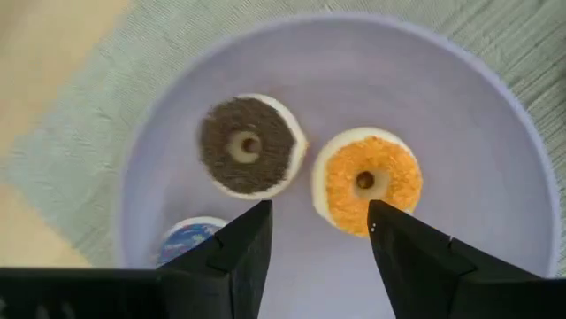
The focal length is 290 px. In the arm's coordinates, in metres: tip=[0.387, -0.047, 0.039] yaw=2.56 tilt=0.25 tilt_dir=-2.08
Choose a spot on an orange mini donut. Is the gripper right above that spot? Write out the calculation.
Orange mini donut: at (367, 180)
Going straight down, the gripper lands at: (307, 195)
Offset right in the image ~ 0.026 m
Offset up in the image ~ 0.009 m
Image right, in the arm's axes = (cos(yaw), sin(yaw)) = (cos(2.56), sin(2.56)) = (-0.836, 0.549)
Image up, in the arm's axes = (-sin(yaw), cos(yaw)) = (-0.549, -0.836)
Move = offset right * image right + offset up * image up = 0.026 * (-0.836, 0.549) + 0.009 * (-0.549, -0.836) = (-0.027, 0.007) m
Target = tip + move = (0.387, -0.047) + (-0.027, 0.007) = (0.360, -0.040) m
Distance to move = sqrt((-0.027)**2 + 0.007**2) = 0.028 m
Lined up (within 0.02 m)? 0.028 >= 0.02, so no
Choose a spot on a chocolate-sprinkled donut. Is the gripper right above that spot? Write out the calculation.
Chocolate-sprinkled donut: at (246, 146)
Going straight down, the gripper lands at: (307, 195)
Offset right in the image ~ -0.028 m
Offset up in the image ~ 0.024 m
Image right, in the arm's axes = (cos(yaw), sin(yaw)) = (cos(2.56), sin(2.56)) = (-0.836, 0.549)
Image up, in the arm's axes = (-sin(yaw), cos(yaw)) = (-0.549, -0.836)
Move = offset right * image right + offset up * image up = -0.028 * (-0.836, 0.549) + 0.024 * (-0.549, -0.836) = (0.010, -0.035) m
Target = tip + move = (0.387, -0.047) + (0.010, -0.035) = (0.397, -0.082) m
Distance to move = sqrt(0.010**2 + (-0.035)**2) = 0.036 m
Lined up (within 0.02 m)? 0.036 >= 0.02, so no
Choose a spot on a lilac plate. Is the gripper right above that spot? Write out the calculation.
Lilac plate: at (460, 125)
Going straight down, the gripper lands at: (307, 195)
Offset right in the image ~ 0.068 m
Offset up in the image ~ 0.034 m
Image right, in the arm's axes = (cos(yaw), sin(yaw)) = (cos(2.56), sin(2.56)) = (-0.836, 0.549)
Image up, in the arm's axes = (-sin(yaw), cos(yaw)) = (-0.549, -0.836)
Move = offset right * image right + offset up * image up = 0.068 * (-0.836, 0.549) + 0.034 * (-0.549, -0.836) = (-0.076, 0.009) m
Target = tip + move = (0.387, -0.047) + (-0.076, 0.009) = (0.311, -0.038) m
Distance to move = sqrt((-0.076)**2 + 0.009**2) = 0.077 m
Lined up (within 0.02 m)? 0.077 >= 0.02, so no
